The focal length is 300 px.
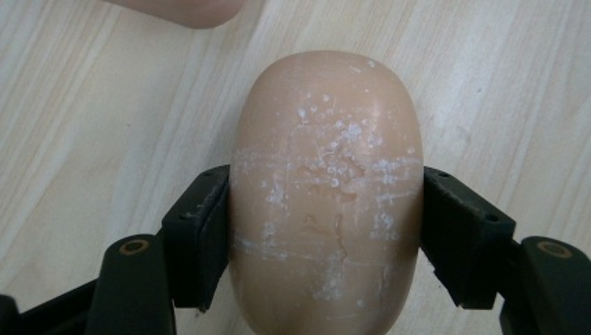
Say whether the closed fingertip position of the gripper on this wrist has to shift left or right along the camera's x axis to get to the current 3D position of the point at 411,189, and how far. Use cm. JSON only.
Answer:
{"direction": "right", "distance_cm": 2.0}

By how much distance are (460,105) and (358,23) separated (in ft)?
0.182

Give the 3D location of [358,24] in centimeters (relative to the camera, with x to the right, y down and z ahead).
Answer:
(2.7, -6.1, 12.8)

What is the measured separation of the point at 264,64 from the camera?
0.127 metres

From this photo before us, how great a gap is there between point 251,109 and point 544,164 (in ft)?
0.415

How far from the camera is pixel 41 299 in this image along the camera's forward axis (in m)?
0.124

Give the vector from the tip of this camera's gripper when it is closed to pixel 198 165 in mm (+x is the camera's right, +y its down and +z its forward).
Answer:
(-50, -8, 12)

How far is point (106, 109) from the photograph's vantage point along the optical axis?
0.126 metres

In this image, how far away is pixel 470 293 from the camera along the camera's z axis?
0.070 meters

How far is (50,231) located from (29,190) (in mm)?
19

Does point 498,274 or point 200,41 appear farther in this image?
point 200,41

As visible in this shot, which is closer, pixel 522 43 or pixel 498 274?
pixel 498 274

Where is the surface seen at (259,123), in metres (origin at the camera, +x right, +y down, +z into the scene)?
(-0.009, -0.011, 0.078)

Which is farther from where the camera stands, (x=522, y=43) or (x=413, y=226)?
(x=522, y=43)

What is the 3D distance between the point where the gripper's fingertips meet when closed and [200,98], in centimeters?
6.3

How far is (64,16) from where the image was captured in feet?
0.417

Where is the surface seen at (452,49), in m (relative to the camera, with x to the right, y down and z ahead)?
(0.067, -0.050, 0.128)

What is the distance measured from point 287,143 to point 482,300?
0.059m

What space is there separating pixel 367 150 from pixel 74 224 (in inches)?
4.89

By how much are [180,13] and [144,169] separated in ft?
0.211

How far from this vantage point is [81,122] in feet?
0.413

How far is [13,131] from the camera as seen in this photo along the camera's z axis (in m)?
0.126

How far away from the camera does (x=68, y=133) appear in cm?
12.6

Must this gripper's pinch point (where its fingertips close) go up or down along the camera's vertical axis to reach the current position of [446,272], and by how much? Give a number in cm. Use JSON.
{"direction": "down", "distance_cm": 1.9}

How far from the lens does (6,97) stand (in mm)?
126
